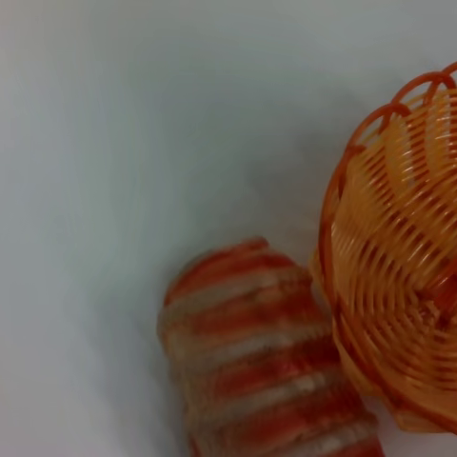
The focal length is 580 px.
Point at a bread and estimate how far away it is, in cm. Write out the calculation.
Location: (255, 351)
Edges: (176, 386), (333, 343)
Size in pixels = sqrt((333 - 176)^2 + (386 - 343)^2) = 163 px
Actual size: about 5.4 cm
Distance from the camera = focal length * actual size / size in pixels = 580 * 5.4 / 163 = 19.2 cm
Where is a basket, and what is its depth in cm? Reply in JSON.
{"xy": [407, 268], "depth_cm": 21.8}
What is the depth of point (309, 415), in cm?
17.9
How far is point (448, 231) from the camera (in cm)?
22.7
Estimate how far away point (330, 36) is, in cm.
28.9
